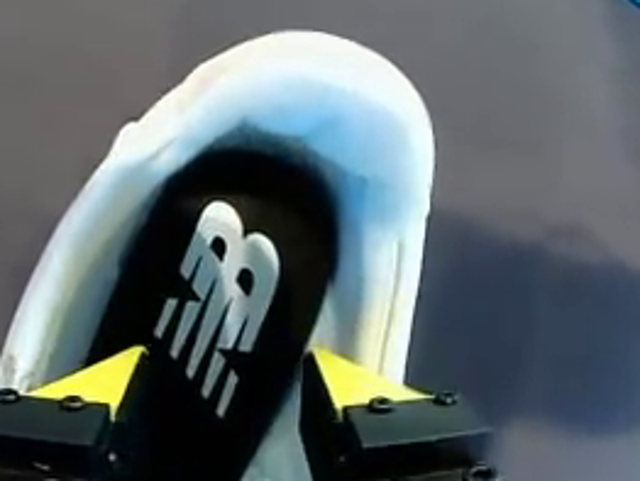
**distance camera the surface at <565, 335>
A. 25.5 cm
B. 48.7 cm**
A

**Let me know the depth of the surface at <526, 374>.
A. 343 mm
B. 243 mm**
B

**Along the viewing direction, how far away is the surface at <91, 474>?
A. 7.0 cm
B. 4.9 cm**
A

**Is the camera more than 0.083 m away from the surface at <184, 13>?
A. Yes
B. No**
A

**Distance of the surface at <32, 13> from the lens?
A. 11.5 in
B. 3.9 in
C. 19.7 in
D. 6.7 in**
D

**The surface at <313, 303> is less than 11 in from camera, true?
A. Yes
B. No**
A

